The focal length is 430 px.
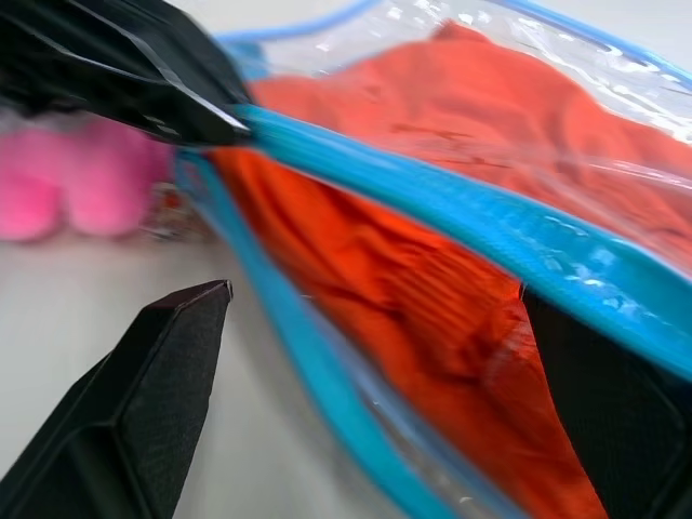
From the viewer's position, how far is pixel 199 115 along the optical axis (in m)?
0.091

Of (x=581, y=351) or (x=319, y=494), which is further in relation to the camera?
(x=319, y=494)

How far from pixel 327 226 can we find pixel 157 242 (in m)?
0.074

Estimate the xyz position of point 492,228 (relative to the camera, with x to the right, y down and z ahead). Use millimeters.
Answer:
(26, -5, 74)

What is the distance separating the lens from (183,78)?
0.093 metres

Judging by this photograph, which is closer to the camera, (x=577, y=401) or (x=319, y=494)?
(x=577, y=401)

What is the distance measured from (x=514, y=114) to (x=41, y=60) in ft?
0.556

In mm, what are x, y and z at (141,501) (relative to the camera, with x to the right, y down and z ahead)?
(-29, 35, 61)

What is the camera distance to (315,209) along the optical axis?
0.135m

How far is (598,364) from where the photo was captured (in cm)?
6.8

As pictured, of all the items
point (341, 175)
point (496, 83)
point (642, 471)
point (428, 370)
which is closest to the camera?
point (642, 471)

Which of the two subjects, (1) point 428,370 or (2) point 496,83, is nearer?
(1) point 428,370

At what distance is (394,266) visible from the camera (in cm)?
13.1

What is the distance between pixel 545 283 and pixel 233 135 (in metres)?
0.067

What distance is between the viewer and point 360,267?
13.3 centimetres

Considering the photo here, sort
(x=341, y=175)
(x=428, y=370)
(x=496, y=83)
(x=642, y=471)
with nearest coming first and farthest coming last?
1. (x=642, y=471)
2. (x=341, y=175)
3. (x=428, y=370)
4. (x=496, y=83)

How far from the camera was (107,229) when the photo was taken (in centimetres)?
15.8

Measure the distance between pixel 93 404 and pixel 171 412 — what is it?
0.014m

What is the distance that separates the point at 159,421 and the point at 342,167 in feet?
0.178

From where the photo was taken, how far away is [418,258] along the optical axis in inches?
5.12

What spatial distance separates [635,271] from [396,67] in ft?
0.510

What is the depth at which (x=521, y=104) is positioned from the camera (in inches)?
7.40

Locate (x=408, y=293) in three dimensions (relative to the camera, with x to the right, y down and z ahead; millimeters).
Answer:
(20, 10, 128)
